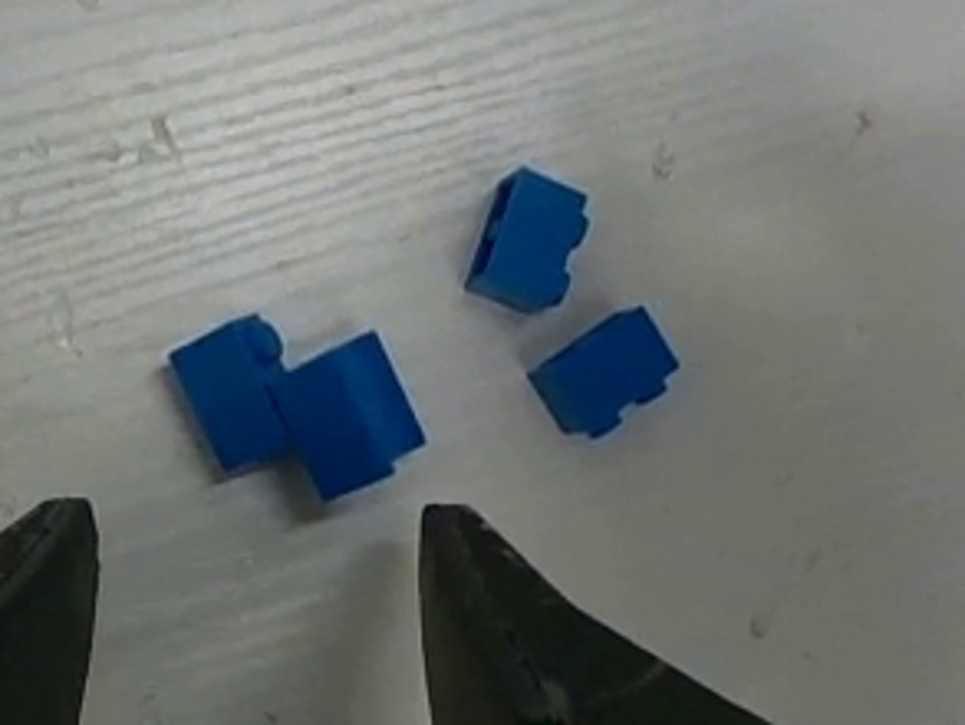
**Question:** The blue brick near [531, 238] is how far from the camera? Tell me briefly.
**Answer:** The z-distance from the camera to the blue brick near [531, 238] is 0.163 m.

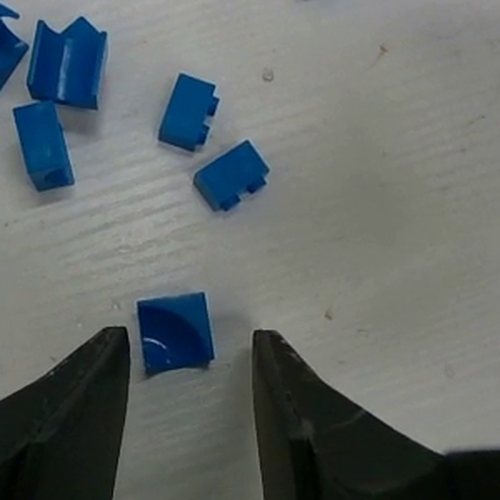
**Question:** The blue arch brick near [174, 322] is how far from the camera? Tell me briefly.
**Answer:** The z-distance from the camera to the blue arch brick near [174, 322] is 0.152 m.

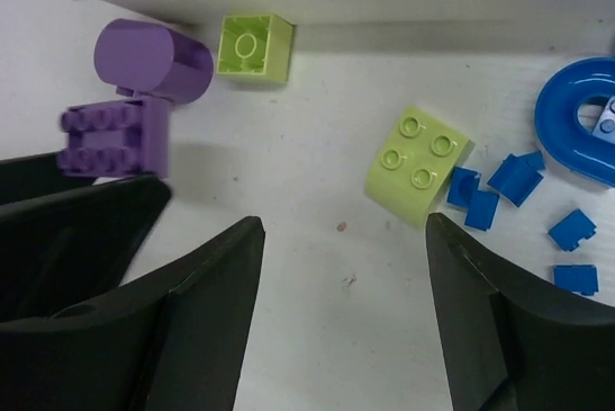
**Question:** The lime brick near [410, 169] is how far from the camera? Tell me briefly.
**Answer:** The z-distance from the camera to the lime brick near [410, 169] is 0.192 m.

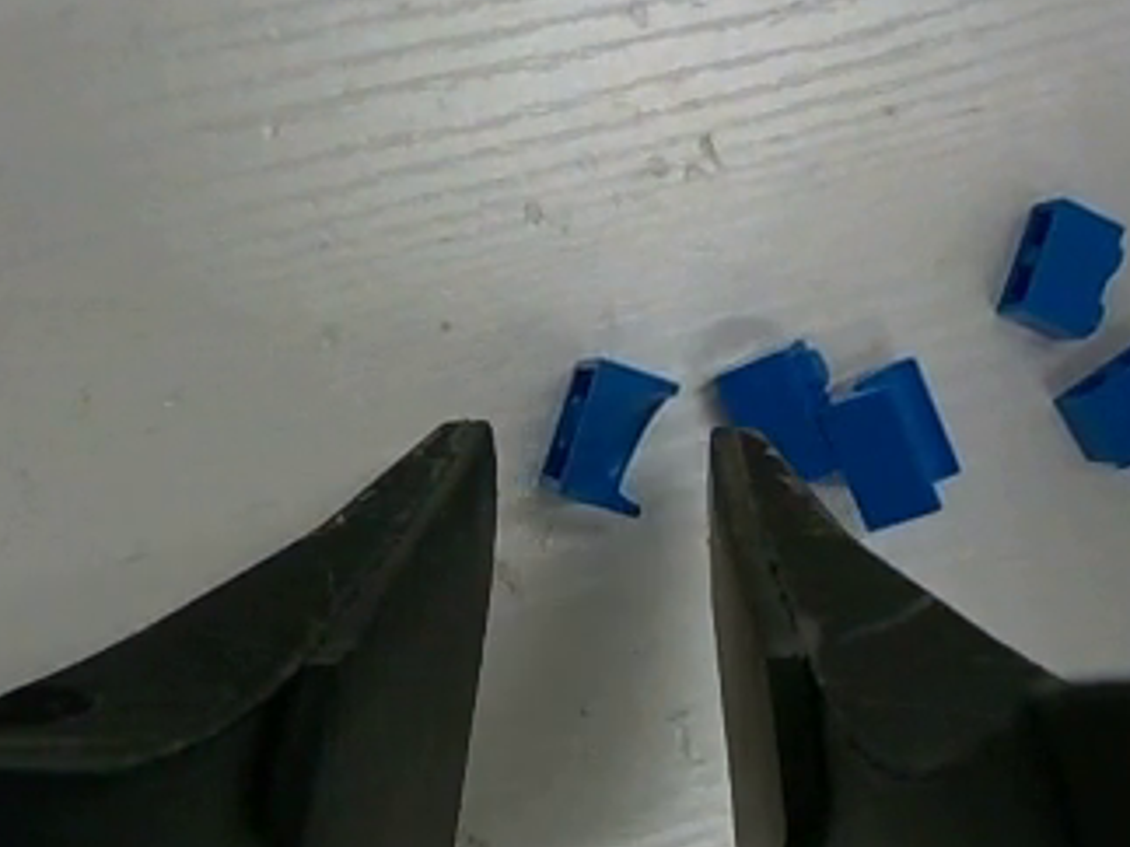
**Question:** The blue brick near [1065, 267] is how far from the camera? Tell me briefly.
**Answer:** The z-distance from the camera to the blue brick near [1065, 267] is 0.174 m.

